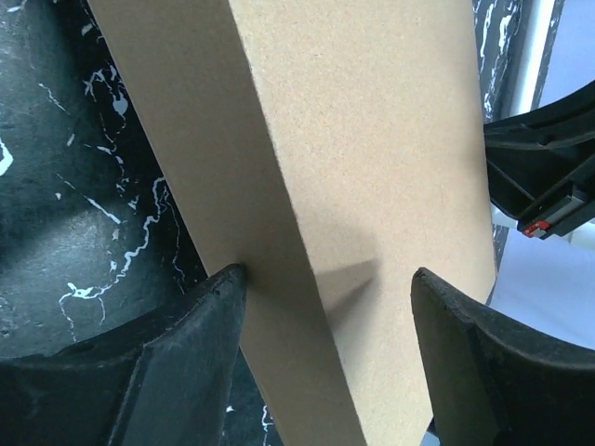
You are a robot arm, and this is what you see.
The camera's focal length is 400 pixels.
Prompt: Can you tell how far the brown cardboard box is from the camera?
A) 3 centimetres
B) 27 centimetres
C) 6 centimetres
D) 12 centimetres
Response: D)

